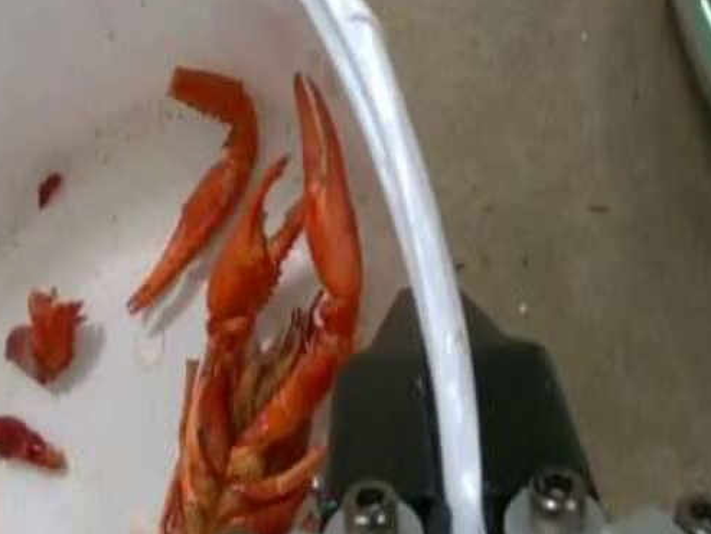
What distance separates point (x=485, y=38) from the camera, in inches?
33 inches
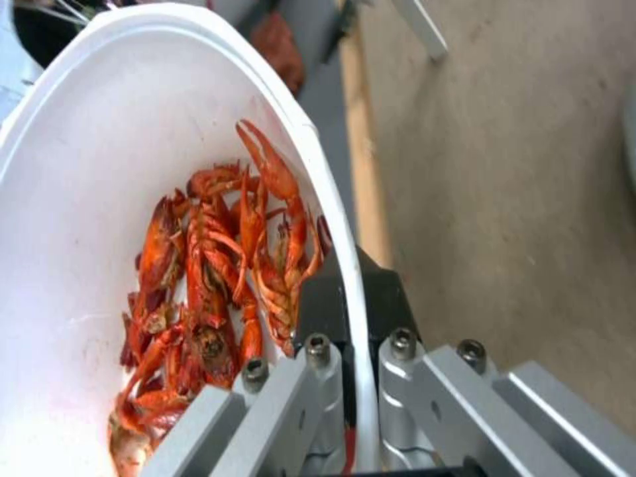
What distance separates point (x=395, y=56) from the camera, in inches?
50 inches
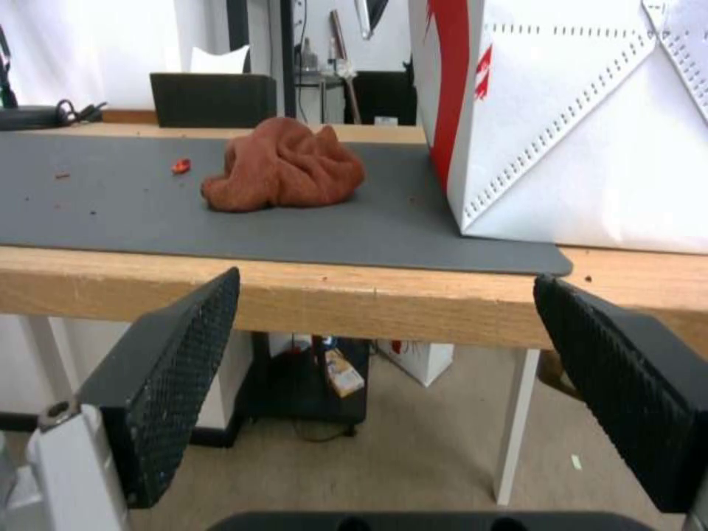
What distance separates point (x=248, y=255) from the camera, in inches?
9 inches
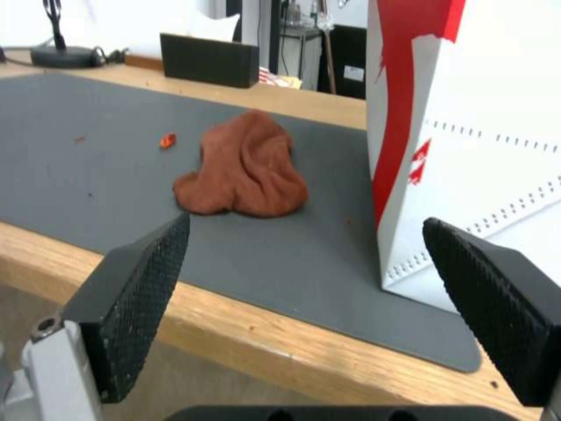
What distance separates point (x=99, y=204) from the camera, in inches?
11 inches
